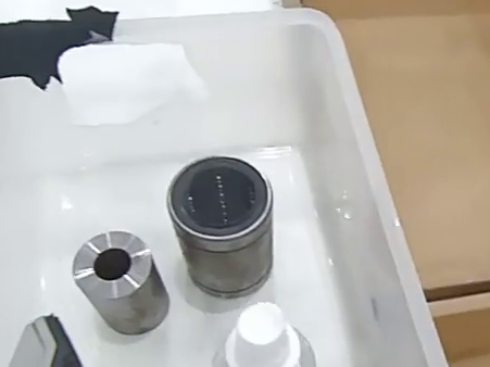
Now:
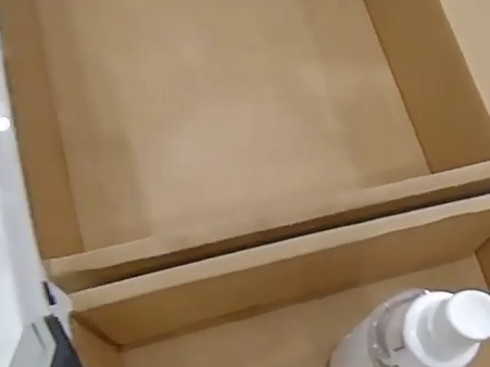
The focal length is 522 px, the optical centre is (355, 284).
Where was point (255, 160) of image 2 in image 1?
[488, 224]
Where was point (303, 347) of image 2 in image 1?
out of view
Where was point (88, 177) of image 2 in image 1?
hidden
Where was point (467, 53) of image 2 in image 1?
out of view
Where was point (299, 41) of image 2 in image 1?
out of view
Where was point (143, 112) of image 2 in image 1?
[398, 179]
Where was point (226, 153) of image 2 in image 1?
[465, 217]
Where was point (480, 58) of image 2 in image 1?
out of view
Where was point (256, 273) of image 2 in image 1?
out of view
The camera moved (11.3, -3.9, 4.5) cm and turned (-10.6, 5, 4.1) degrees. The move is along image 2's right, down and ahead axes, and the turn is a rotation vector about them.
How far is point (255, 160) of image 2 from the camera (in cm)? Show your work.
Same point in image 1: (488, 224)
Lens distortion: small
With the camera's turn undone = (488, 224) rotated by (10.6, -5, -4.1) degrees = (437, 117)
Shift in x = 437 - 255 = 182 px
Pixels from centre = 437 - 355 = 82 px
Depth = (focal length · move right - pixels from centre · move ahead) / shift = (522 · 11.3 - 82 · 4.5) / 182 = (5898.6 - 369) / 182 = 5529.6 / 182 = 30.4 cm
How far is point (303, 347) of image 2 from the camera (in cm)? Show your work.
Same point in image 1: out of view, so can't triangulate
Estimated depth ≈ 27.9 cm
